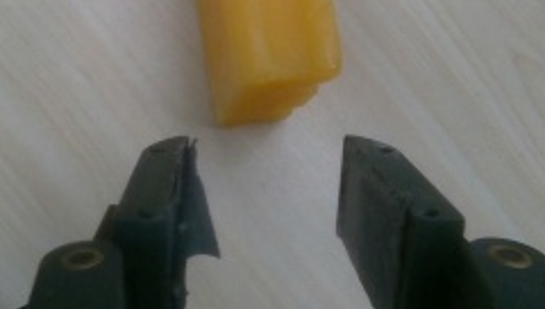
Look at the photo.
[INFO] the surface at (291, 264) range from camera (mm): 201
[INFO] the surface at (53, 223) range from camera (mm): 179
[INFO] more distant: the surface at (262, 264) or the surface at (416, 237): surface at (262, 264)
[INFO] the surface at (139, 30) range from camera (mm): 195
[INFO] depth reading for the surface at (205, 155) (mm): 196
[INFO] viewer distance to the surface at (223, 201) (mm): 197
